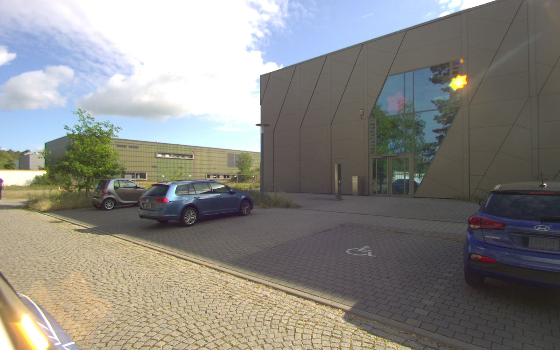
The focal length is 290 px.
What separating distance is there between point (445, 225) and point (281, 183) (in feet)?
51.7

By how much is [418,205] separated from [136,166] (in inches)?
2734

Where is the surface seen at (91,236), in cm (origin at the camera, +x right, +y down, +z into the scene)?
(-517, 170, 817)

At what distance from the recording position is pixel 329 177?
68.0 feet

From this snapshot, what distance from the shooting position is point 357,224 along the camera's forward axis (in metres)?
9.03

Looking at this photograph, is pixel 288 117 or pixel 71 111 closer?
pixel 71 111

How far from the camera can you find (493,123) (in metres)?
14.6

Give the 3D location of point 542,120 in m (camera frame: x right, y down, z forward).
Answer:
(12.32, -2.43, 13.46)

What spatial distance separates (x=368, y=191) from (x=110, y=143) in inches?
652

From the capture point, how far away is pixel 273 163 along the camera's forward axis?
24.2 m

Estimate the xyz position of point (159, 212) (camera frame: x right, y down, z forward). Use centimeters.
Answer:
(-352, 114, 883)

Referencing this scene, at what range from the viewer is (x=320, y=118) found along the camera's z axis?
21.3 m

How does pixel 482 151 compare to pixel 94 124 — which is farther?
pixel 94 124

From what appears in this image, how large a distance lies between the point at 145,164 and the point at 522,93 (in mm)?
72636

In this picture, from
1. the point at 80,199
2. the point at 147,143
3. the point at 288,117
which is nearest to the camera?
the point at 80,199

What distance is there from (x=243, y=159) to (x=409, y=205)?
6354 cm

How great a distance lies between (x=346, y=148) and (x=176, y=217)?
1370cm

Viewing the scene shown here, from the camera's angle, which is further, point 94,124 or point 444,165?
point 94,124

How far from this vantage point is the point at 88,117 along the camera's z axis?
55.6ft

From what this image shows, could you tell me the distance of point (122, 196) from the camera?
15.0 meters

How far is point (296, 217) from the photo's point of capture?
1083cm

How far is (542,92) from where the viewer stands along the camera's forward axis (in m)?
13.4

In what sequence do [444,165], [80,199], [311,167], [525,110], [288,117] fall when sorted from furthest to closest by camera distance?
[288,117]
[311,167]
[80,199]
[444,165]
[525,110]
